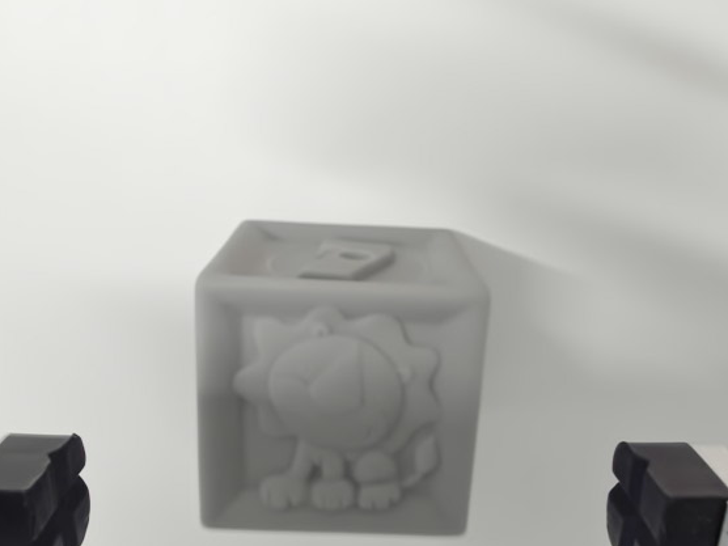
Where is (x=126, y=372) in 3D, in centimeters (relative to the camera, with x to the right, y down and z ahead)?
(-6.4, 2.7, 17.9)

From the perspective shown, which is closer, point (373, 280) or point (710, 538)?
point (710, 538)

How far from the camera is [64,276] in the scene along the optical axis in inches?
6.75

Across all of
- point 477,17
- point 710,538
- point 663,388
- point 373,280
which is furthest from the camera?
point 663,388

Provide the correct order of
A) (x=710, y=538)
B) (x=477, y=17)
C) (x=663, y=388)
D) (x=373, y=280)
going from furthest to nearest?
(x=663, y=388), (x=477, y=17), (x=373, y=280), (x=710, y=538)

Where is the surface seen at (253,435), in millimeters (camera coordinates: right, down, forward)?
(-22, 32, 129)

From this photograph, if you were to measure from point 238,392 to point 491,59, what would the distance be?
9.6 centimetres

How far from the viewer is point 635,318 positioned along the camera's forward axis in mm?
176

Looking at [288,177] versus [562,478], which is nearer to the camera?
[288,177]

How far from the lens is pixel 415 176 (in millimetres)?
165

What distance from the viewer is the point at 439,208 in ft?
0.55

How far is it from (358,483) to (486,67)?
0.10 m

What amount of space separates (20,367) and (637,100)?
17.2 cm

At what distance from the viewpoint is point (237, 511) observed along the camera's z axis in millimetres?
132

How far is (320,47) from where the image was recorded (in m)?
0.16

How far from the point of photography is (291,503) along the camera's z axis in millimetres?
132

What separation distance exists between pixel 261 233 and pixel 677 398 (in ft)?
0.40

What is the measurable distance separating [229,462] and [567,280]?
0.318ft

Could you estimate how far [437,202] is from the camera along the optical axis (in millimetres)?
167

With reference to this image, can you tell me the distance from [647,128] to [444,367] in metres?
0.08

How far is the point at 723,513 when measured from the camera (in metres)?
0.09

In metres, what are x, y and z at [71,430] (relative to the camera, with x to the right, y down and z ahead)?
(-0.081, 0.043, 0.183)
